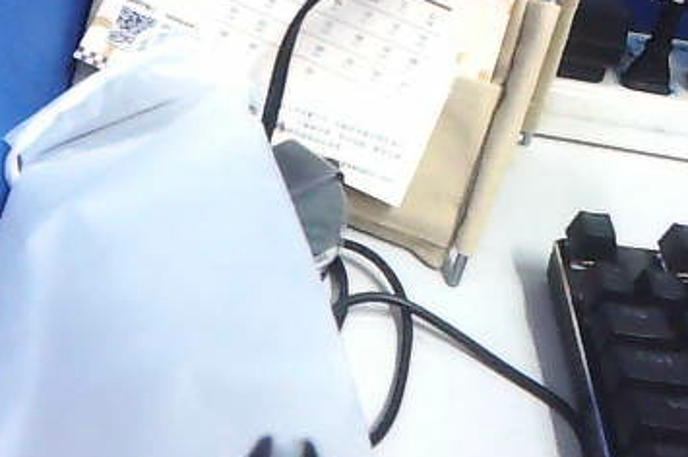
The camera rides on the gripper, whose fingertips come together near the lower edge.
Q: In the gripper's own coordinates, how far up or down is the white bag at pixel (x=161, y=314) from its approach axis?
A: down: 8.9 cm
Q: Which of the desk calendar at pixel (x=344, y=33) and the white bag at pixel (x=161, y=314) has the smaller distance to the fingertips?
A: white bag
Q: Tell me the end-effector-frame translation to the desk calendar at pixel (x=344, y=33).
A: left: 0.5 cm, down: 7.4 cm and forward: 27.1 cm
